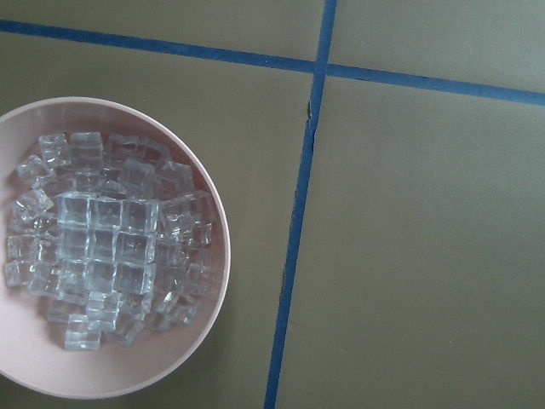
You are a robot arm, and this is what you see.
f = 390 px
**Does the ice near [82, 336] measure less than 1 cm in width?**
no

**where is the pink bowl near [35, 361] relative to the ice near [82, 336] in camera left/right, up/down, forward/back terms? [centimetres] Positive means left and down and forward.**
(+2.5, +1.2, -2.0)

